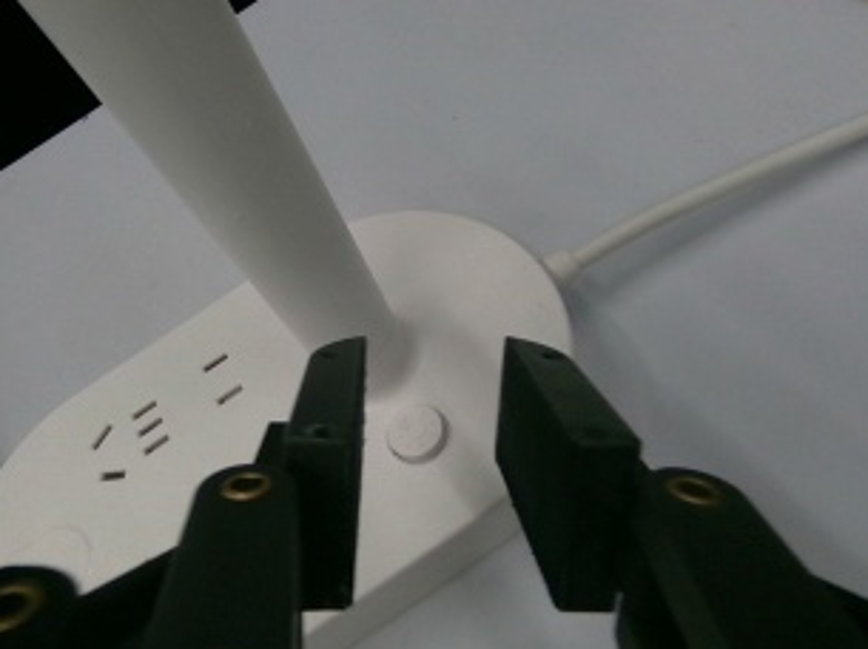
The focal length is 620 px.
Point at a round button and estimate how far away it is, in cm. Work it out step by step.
Location: (416, 431)
Edges: (388, 434), (445, 434)
Size in the image = 445 − 388 = 57 px
Real size ≈ 1.4 cm
Distance = focal length × real size ÷ size in the image = 620 × 1.4 ÷ 57 = 15.2 cm
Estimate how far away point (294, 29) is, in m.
0.317
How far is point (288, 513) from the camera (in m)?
0.064
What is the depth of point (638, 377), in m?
0.169
